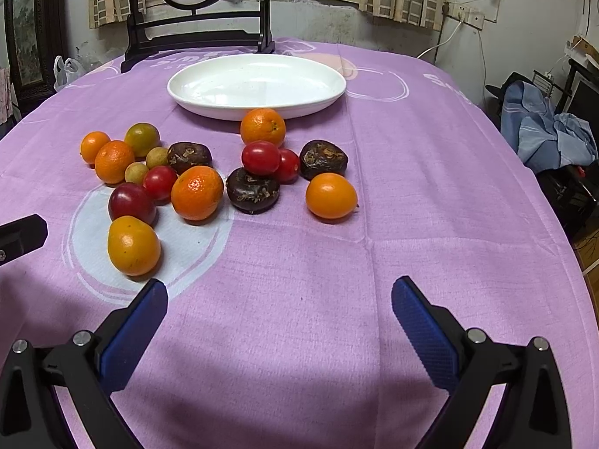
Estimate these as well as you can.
[request] I'd like to know the width of the red tomato @ (259, 157). I need it in cm.
[reply] About 3.0 cm.
[request] Could you work out the distance between the white plate @ (225, 86) and the plastic bag @ (70, 70) in cm?
[reply] approx 109.9 cm
